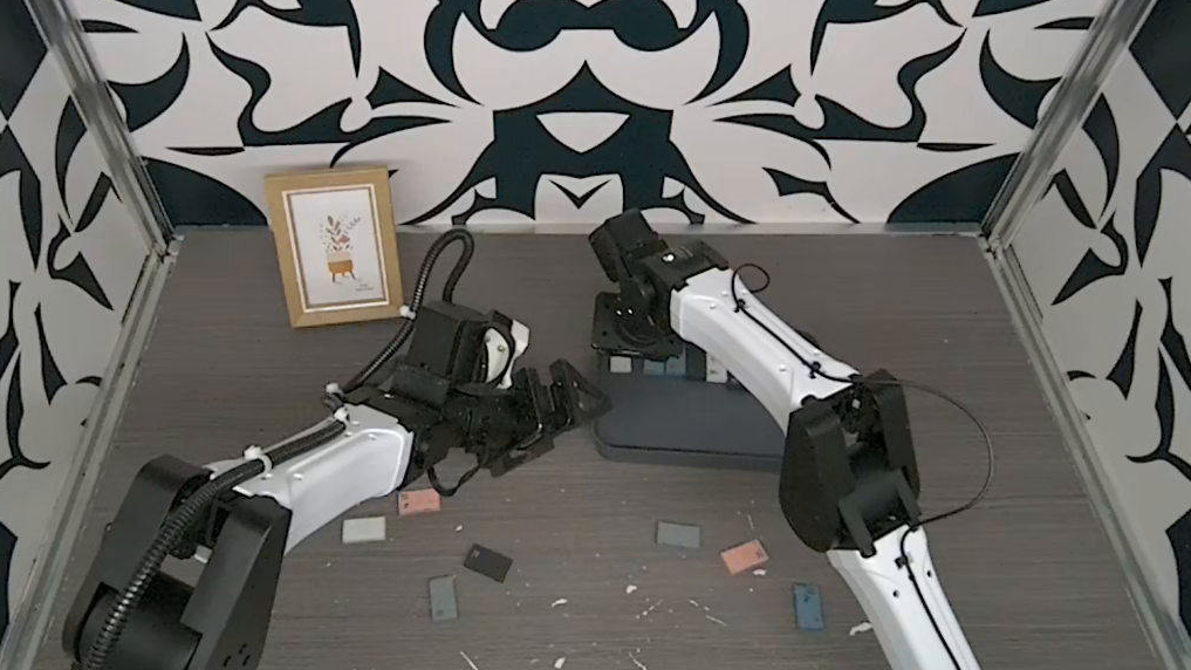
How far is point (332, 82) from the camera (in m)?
1.091
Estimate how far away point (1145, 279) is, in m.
0.980
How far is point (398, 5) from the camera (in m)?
1.010
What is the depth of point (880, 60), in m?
1.071
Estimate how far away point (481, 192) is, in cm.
122.8
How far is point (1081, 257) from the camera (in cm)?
109.9
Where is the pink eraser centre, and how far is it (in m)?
(750, 554), 0.927 m
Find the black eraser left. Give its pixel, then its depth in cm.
(487, 562), 93.0 cm
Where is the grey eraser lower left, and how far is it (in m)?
(442, 590), 0.901 m
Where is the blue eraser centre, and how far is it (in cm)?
(807, 597), 89.5 cm
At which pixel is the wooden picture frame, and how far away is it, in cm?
(340, 247), 108.1 cm
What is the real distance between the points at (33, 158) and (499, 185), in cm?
55.4
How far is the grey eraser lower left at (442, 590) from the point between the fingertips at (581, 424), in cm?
22.0
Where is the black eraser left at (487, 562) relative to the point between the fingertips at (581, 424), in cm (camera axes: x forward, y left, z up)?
3.1, 9.7, -14.8
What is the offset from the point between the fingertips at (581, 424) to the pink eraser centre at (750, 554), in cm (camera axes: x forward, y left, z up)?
2.8, -17.7, -13.9
